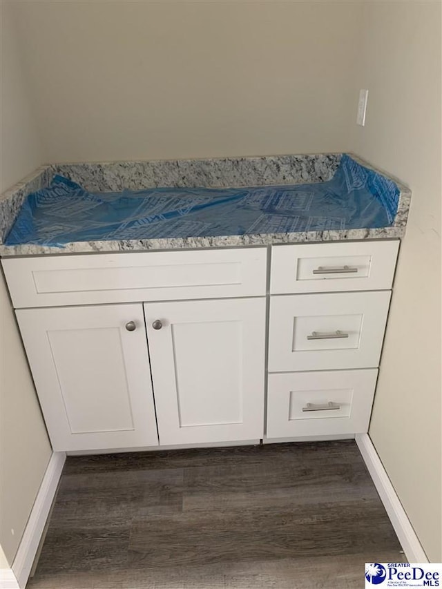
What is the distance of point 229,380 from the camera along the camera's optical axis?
152 cm

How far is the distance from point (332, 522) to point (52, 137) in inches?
67.3

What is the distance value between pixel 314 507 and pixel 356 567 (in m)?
0.21

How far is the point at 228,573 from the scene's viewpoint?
4.26ft

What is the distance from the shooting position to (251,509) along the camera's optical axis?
4.84 ft

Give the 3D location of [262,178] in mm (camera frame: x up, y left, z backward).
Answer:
(468, -166, -1775)

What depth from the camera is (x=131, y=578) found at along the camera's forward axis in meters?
1.29

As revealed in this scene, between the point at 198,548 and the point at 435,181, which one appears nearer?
the point at 435,181

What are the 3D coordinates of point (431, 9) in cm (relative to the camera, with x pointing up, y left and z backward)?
(69, -51, -106)

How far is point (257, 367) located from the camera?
150 cm

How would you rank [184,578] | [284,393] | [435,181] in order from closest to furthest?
[435,181]
[184,578]
[284,393]

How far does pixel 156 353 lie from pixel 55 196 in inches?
27.7

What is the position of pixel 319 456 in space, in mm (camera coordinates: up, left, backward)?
(-613, -373, -1671)

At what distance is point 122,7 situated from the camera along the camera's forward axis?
154 centimetres

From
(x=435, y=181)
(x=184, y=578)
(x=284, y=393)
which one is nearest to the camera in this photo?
(x=435, y=181)

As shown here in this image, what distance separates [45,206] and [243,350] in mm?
853

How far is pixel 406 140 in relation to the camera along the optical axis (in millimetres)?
1245

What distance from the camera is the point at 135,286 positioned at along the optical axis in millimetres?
1349

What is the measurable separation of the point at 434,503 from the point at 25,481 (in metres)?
1.18

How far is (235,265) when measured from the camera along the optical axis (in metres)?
1.34

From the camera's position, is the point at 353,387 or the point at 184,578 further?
the point at 353,387

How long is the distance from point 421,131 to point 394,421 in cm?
87
